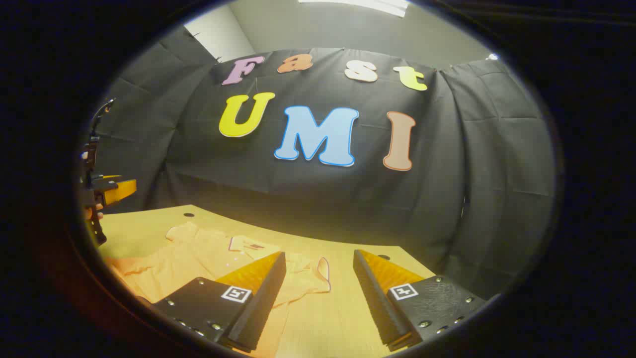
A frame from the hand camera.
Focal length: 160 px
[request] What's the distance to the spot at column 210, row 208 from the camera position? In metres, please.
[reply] The spot at column 210, row 208 has a depth from the camera of 0.68m.
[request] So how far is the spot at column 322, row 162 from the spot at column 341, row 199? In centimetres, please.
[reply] The 3D distance between the spot at column 322, row 162 and the spot at column 341, row 199 comes to 19cm.
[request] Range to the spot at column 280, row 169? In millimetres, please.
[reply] Relative to the camera, the spot at column 280, row 169 sits at a depth of 669mm.
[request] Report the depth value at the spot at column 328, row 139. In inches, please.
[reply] The spot at column 328, row 139 lies at roughly 26in from the camera.
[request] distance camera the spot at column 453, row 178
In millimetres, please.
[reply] The camera sees the spot at column 453, row 178 at a depth of 555mm.
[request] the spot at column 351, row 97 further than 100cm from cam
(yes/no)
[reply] no
